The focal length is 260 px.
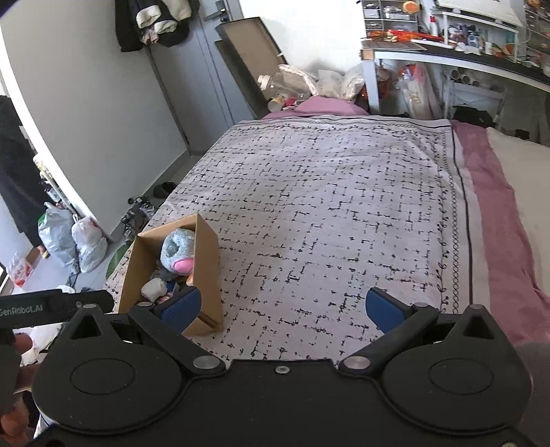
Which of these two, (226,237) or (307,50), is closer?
(226,237)

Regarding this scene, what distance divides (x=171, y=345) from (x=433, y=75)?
4.265 feet

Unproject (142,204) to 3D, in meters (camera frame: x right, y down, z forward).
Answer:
(-0.838, -0.131, 1.373)

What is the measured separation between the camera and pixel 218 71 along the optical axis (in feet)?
4.216

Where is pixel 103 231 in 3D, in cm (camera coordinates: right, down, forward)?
(-108.7, 2.8, 129.0)

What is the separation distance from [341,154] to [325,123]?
0.654 ft

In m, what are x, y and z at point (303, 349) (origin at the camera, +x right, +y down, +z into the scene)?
(0.028, 0.167, 0.322)

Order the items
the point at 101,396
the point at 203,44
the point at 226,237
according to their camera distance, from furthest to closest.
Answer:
1. the point at 203,44
2. the point at 226,237
3. the point at 101,396

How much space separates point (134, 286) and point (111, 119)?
4.395 feet

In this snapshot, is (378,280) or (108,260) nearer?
(378,280)

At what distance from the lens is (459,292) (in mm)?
317

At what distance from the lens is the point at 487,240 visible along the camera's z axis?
0.351 metres

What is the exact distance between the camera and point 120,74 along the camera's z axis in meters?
1.143

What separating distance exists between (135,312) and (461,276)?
1.404 feet

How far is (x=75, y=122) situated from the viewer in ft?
3.193

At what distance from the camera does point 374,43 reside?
0.669 metres

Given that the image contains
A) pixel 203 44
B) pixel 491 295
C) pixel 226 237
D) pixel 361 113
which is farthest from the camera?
pixel 203 44

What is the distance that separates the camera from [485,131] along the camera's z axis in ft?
1.801

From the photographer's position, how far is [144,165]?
1.512 meters

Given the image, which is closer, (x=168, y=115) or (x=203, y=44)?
(x=203, y=44)

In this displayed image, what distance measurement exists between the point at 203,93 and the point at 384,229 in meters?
1.500

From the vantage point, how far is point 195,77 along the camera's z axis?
1.362 m

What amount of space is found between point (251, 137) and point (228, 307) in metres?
0.571
